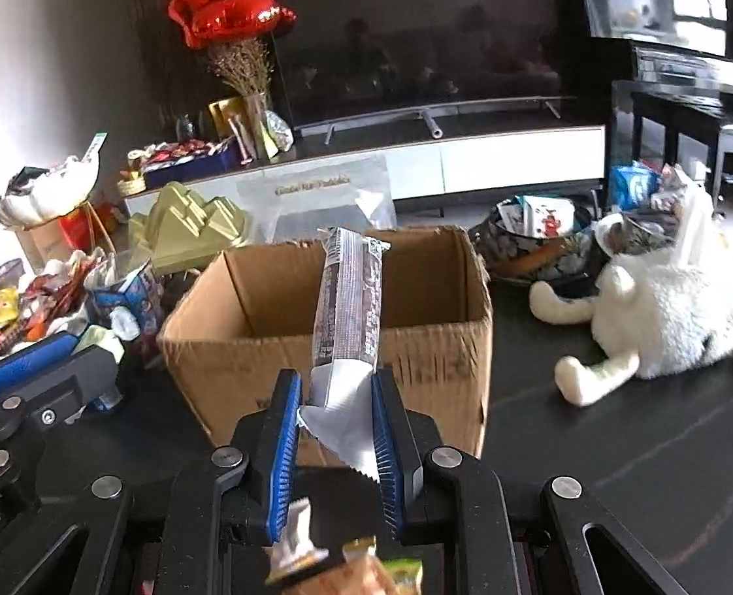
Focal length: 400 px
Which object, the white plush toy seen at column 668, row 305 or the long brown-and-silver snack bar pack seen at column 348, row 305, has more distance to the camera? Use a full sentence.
Between the white plush toy seen at column 668, row 305 and the long brown-and-silver snack bar pack seen at column 348, row 305, the greater distance from the camera belongs to the white plush toy.

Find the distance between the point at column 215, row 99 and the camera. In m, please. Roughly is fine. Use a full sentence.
The point at column 215, row 99 sits 1.5m from the camera.

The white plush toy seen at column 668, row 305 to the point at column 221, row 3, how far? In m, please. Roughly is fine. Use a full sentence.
The real-world distance between the white plush toy seen at column 668, row 305 and the point at column 221, row 3 is approximately 1.5m.

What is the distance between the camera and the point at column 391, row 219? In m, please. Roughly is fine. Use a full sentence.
From the viewpoint of this photo, the point at column 391, row 219 is 0.5m away.

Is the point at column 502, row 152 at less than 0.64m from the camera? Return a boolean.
false

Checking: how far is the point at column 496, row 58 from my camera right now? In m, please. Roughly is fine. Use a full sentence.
In camera coordinates, the point at column 496, row 58 has a depth of 1.4m.

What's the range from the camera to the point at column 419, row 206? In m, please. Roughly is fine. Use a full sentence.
From where the picture was taken, the point at column 419, row 206 is about 1.5m away.

